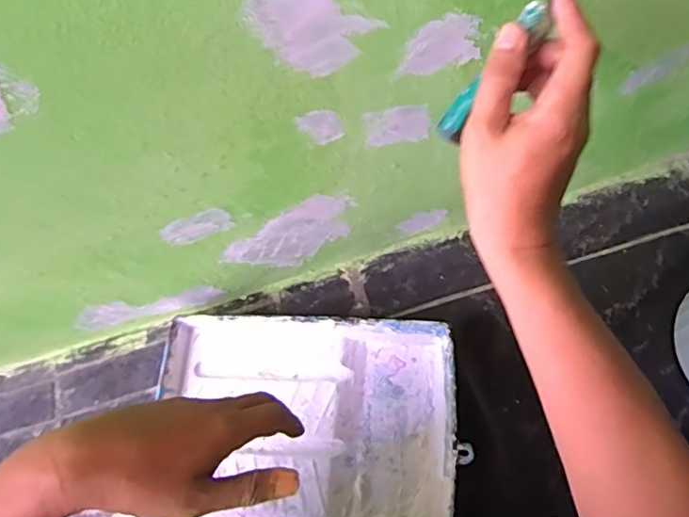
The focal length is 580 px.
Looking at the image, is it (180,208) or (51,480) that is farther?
(180,208)

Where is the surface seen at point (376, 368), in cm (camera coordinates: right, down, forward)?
(4.3, 13.7, 72.8)

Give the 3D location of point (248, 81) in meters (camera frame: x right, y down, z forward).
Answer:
(-0.064, -0.122, 0.408)

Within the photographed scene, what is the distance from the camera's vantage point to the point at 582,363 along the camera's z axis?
1.036 ft

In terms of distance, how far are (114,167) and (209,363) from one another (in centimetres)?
34.3

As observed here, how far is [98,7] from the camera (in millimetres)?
325

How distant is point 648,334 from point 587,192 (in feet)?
0.669

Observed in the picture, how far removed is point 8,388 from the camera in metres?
0.829

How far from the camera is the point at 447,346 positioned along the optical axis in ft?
2.219

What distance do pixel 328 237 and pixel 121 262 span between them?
21.6 cm

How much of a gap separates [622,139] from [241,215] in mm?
437

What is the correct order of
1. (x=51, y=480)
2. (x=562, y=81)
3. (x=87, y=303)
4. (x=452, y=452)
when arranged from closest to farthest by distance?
(x=562, y=81)
(x=51, y=480)
(x=452, y=452)
(x=87, y=303)

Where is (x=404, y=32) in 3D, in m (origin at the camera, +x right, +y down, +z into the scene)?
(0.043, -0.158, 0.394)

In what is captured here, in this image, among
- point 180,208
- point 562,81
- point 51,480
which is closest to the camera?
point 562,81

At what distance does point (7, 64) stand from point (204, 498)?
27.7cm

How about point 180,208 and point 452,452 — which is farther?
point 452,452

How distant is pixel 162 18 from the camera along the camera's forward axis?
340mm

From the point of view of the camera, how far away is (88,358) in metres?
0.823

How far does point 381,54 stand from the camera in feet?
1.350

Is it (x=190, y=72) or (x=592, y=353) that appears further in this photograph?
(x=190, y=72)

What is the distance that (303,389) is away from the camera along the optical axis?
720 mm

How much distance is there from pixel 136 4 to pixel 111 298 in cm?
43.6

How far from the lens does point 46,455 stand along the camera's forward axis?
36.3 centimetres
